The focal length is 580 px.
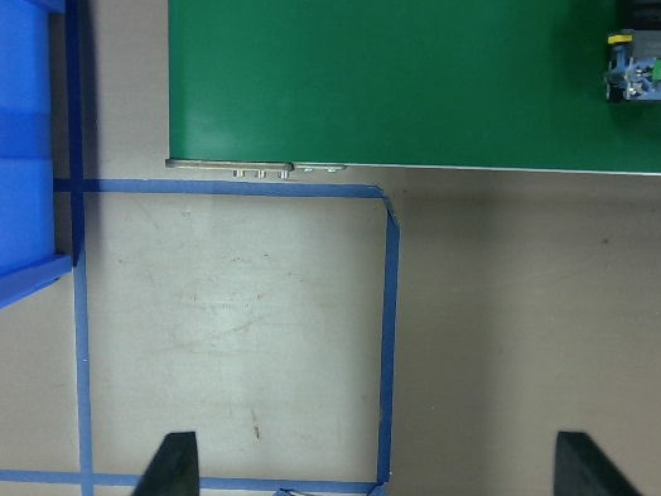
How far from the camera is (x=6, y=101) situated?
1.223ft

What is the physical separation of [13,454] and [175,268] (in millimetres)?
208

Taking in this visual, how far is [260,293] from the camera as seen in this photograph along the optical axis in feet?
1.486

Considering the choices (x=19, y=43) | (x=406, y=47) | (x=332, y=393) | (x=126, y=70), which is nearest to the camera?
(x=406, y=47)

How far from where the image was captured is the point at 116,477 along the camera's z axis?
1.577 ft

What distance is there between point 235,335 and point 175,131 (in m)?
0.170

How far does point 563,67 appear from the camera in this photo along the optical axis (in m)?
0.354

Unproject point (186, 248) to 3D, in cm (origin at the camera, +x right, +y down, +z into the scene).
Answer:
(-11.0, 0.0, 44.9)

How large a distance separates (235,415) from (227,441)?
22 mm

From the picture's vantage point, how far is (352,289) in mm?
450

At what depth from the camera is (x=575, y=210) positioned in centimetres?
43.6

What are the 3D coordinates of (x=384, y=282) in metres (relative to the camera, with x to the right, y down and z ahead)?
(0.041, 0.026, 0.449)

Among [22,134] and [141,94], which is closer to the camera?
[22,134]

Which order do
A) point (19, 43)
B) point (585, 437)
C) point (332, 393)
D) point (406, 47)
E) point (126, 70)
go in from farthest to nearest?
point (332, 393)
point (126, 70)
point (19, 43)
point (406, 47)
point (585, 437)

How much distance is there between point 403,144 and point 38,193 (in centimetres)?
26.1

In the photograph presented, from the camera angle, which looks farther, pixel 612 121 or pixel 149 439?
pixel 149 439

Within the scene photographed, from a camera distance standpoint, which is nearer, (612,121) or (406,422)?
(612,121)

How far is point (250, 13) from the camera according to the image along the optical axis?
35.3 cm

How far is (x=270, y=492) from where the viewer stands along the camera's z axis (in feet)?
1.574

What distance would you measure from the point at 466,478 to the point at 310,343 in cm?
16.7

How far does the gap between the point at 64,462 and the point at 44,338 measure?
4.10 inches

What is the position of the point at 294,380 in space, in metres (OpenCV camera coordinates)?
(-0.028, 0.104, 0.463)

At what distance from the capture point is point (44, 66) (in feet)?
1.371
